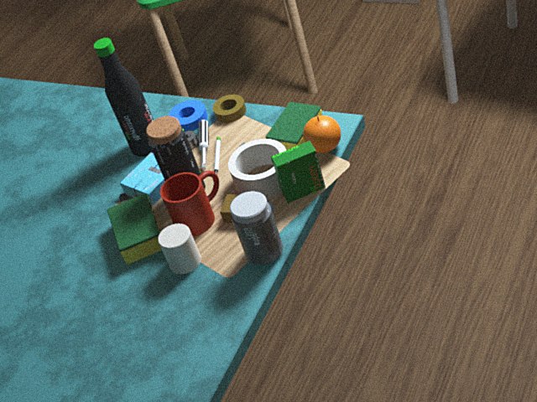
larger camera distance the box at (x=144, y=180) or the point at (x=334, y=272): the point at (x=334, y=272)
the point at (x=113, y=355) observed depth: 1.3 metres
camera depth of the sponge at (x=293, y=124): 1.6 metres
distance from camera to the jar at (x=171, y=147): 1.4 metres
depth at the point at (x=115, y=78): 1.5 metres
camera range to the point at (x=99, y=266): 1.5 metres
